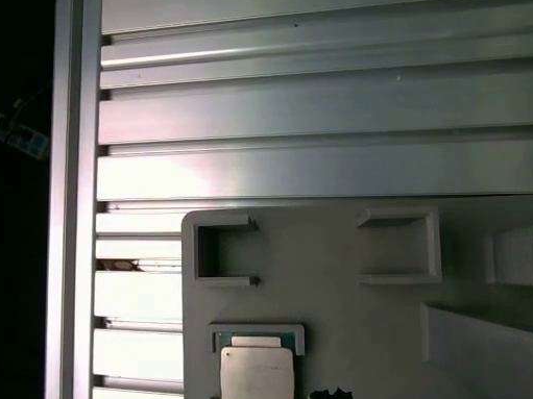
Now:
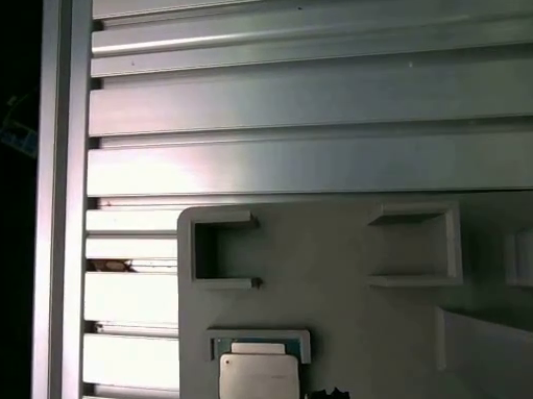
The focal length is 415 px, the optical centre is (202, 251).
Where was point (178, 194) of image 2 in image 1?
[183, 198]
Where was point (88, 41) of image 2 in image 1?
[97, 55]
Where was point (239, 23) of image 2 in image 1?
[239, 39]
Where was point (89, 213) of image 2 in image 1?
[98, 216]
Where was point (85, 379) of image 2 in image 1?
[95, 371]
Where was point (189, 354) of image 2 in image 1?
[192, 347]
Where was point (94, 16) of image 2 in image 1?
[103, 31]
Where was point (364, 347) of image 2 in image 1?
[355, 341]
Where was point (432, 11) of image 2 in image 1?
[418, 30]
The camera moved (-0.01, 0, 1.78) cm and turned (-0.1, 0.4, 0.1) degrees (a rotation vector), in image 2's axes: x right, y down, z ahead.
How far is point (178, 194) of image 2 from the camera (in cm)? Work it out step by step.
Match in image 1: (183, 198)
Lens distortion: small
Without the rotation = (183, 198) rotated by (0.1, -0.4, -0.1) degrees = (180, 197)
Parallax in y = 197 - 194 = 3 px, too small to triangulate
Depth by eye ~ 24.9 cm
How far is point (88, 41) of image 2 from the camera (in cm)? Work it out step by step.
Match in image 1: (97, 55)
Lens distortion: small
Without the rotation = (97, 55) rotated by (0.1, -0.4, -0.1) degrees = (93, 54)
Parallax in y = 54 - 41 = 13 px
Pixels from centre = 54 - 251 = -197 px
Depth = (focal length * move down - pixels from centre * move ahead) / parallax = (415 * 0 - (-197) * 1.78) / 13 = (0 - (-350.66)) / 13 = 350.66 / 13 = 27.0 cm
